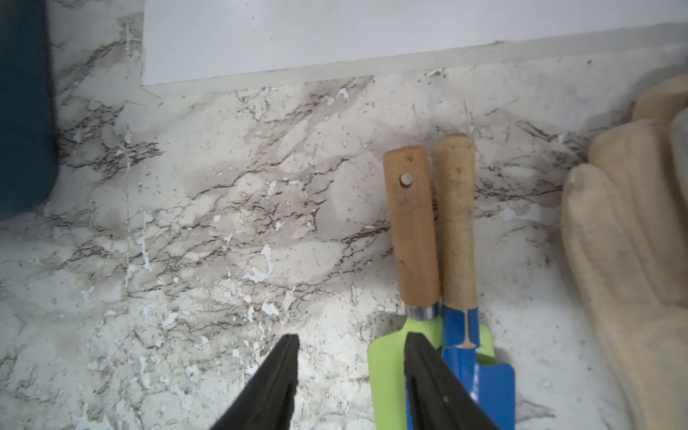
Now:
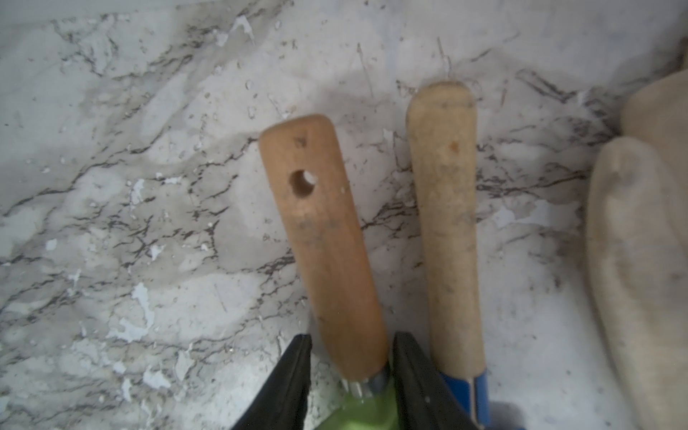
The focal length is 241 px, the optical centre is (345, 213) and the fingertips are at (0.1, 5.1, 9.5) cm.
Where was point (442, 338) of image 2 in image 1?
[448, 284]
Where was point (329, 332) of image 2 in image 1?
[406, 271]
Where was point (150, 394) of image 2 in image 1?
[265, 318]
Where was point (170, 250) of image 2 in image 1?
[287, 225]
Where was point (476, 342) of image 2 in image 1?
[470, 287]
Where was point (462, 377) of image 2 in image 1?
[460, 309]
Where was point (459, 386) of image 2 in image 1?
[457, 314]
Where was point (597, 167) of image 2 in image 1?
[566, 181]
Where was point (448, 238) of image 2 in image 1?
[454, 223]
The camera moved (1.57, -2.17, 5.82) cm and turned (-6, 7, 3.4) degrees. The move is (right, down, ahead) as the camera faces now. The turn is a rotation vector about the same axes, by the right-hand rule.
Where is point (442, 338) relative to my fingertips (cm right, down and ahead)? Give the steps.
Same point in image 1: (448, 284)
Lens distortion: small
Corrected for the turn = (448, 284) rotated by (6, -7, -3.4) degrees = (416, 250)
Disparity in y = 250 - 338 = -88 px
Pixels from centre = 250 - 213 = 37 px
Depth = (focal length * move down - pixels from centre * move ahead) / disparity = (241 * (-2.17) - 37 * 5.82) / (-88) = (-522.97 - 215.34) / (-88) = -738.31 / (-88) = 8.4 cm
Right of the camera ~ 3.4 cm
Down from the camera ~ 4.0 cm
From the fingertips = (right, down, depth) - fingertips = (3.4, 4.0, 8.4) - (0.1, 5.1, 9.5) = (3.3, -1.1, -1.1) cm
Between the fingers? maybe
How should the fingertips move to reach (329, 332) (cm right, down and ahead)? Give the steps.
Same point in image 1: (406, 271)
Lens distortion: small
Corrected for the turn = (406, 271) rotated by (6, -7, -3.4) degrees = (377, 241)
Disparity in y = 241 - 332 = -91 px
Pixels from centre = 241 - 213 = 28 px
Depth = (focal length * move down - pixels from centre * move ahead) / disparity = (241 * (-2.17) - 28 * 5.82) / (-91) = (-522.97 - 162.96) / (-91) = -685.93 / (-91) = 7.5 cm
Right of the camera ~ -0.5 cm
Down from the camera ~ 3.5 cm
From the fingertips = (right, down, depth) - fingertips = (-0.5, 3.5, 7.5) - (0.1, 5.1, 9.5) = (-0.6, -1.6, -2.0) cm
Between the fingers? no
